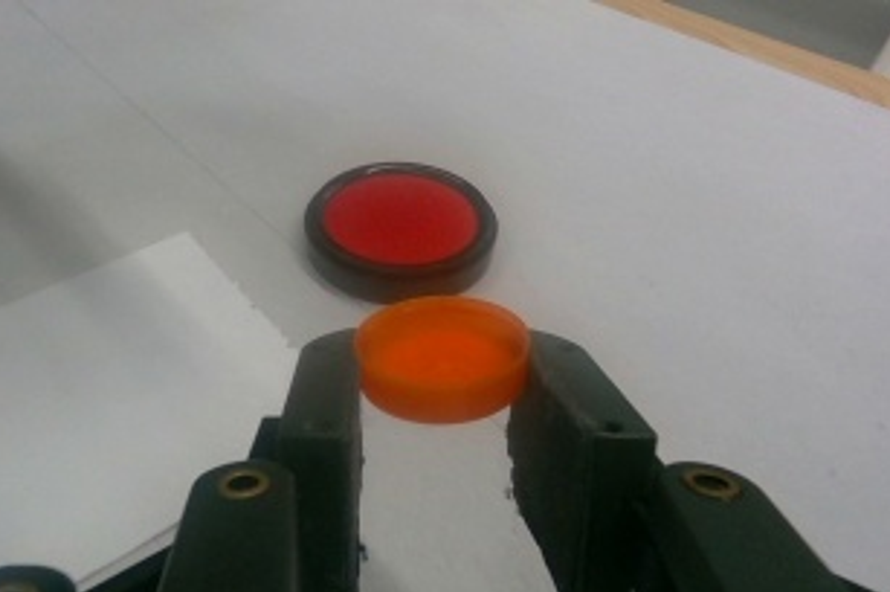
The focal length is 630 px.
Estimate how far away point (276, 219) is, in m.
0.244
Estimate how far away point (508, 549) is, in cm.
15.5
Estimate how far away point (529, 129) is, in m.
0.294
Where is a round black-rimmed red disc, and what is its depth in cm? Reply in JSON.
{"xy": [401, 224], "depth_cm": 22.3}
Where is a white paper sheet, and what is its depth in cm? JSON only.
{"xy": [13, 442], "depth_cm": 17.2}
